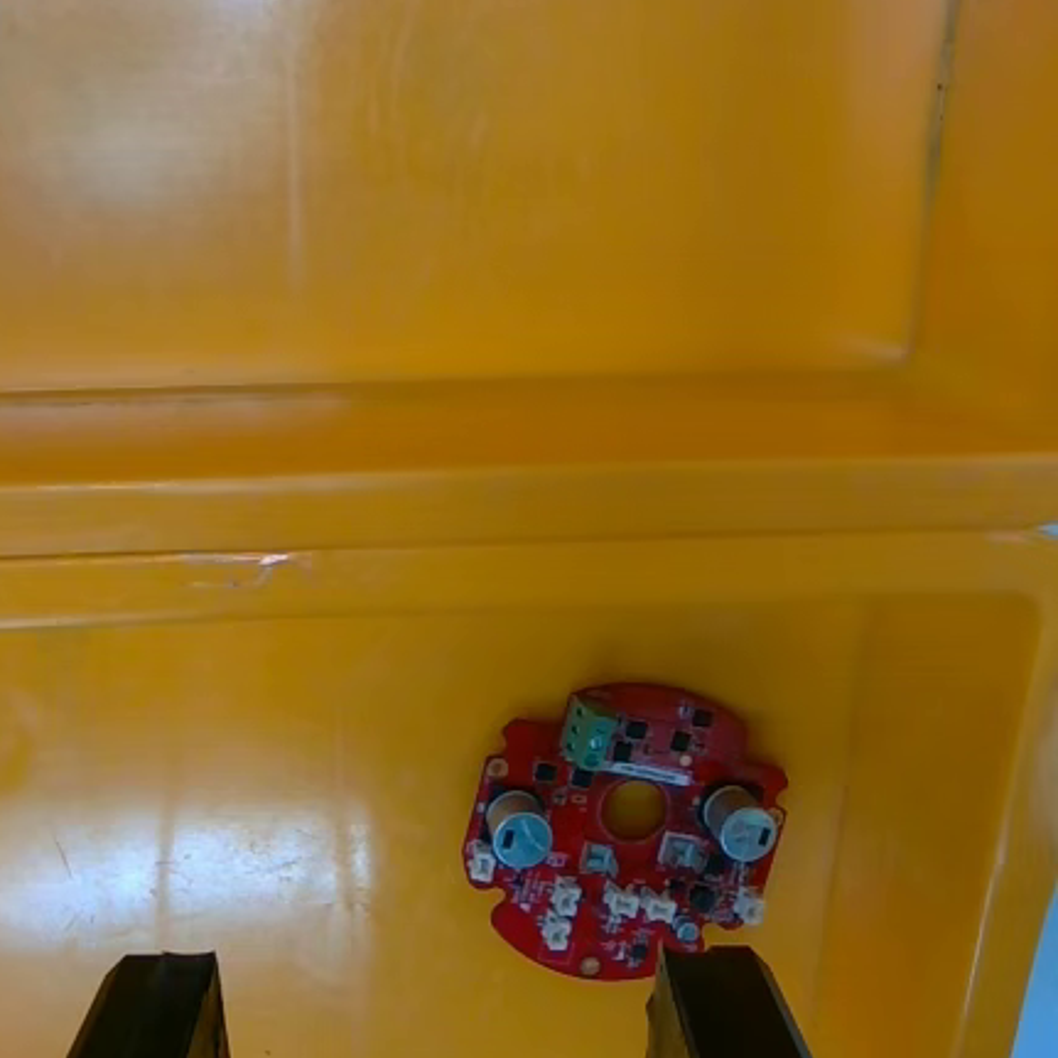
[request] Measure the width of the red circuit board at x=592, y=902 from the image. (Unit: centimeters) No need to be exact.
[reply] 9 cm
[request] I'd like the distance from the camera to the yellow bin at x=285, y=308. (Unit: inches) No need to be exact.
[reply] 9 in
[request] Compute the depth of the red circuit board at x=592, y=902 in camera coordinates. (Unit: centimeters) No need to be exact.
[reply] 28 cm
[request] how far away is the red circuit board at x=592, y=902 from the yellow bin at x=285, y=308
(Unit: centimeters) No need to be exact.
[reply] 19 cm
